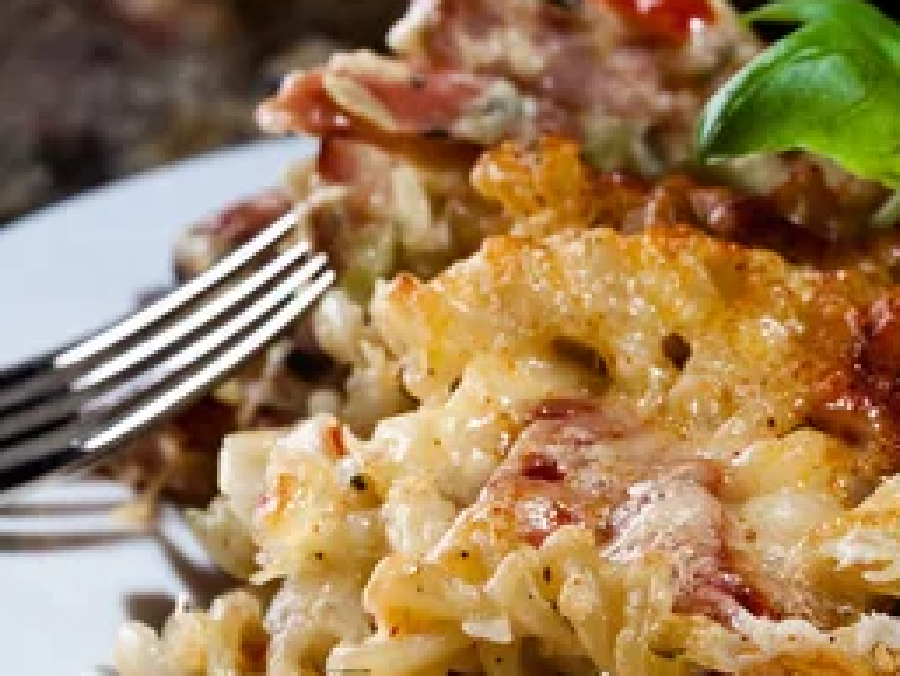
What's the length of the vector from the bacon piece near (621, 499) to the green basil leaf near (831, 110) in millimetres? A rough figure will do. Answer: ~62 mm
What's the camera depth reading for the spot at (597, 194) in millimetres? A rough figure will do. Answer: Around 569 mm.
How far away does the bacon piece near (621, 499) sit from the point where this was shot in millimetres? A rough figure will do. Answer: It's roughly 511 mm from the lens.
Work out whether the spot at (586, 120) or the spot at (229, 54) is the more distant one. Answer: My answer is the spot at (229, 54).
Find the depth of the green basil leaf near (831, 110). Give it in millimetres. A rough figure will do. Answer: I'd say 547 mm.
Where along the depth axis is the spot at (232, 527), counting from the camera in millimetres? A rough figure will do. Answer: 564 mm from the camera.
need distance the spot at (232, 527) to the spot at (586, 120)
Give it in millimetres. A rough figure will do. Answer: It comes to 67 mm.
